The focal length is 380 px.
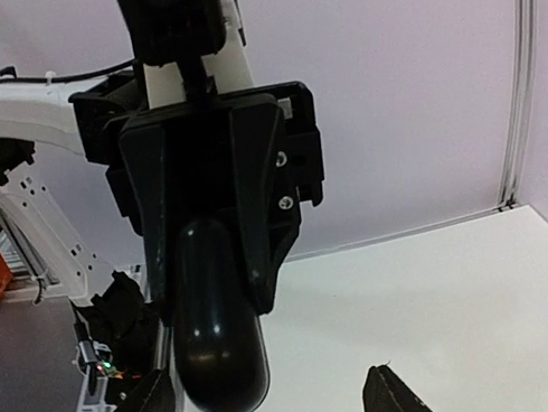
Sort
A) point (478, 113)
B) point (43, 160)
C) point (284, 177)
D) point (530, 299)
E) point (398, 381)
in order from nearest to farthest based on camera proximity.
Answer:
point (398, 381) → point (284, 177) → point (530, 299) → point (43, 160) → point (478, 113)

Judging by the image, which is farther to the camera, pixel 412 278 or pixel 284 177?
pixel 412 278

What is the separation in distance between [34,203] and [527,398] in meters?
0.657

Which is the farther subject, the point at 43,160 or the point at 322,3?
the point at 43,160

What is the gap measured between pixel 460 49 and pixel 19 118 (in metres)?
0.657

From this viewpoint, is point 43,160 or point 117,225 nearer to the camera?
point 43,160

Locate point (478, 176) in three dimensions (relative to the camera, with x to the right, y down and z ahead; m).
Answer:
(0.427, -0.059, 0.720)

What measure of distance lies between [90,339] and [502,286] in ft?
2.054

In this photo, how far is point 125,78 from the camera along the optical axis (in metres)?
0.296

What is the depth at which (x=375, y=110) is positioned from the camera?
0.618 meters

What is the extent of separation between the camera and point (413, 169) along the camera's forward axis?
0.690 meters

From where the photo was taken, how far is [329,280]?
627mm

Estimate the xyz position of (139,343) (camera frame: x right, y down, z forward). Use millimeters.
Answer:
(-196, 202, 511)

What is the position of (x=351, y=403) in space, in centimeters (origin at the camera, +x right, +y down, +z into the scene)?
(9.9, 25.1, 43.5)

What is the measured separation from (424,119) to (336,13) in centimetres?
24.9

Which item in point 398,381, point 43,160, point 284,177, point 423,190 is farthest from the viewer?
point 423,190

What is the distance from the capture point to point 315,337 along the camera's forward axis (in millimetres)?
536

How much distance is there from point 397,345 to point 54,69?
66.4cm

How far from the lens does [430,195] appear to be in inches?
28.63

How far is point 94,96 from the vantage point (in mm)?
262

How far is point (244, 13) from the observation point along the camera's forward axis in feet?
1.677

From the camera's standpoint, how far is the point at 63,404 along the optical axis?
46.7cm

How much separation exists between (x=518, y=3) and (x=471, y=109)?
0.226 metres
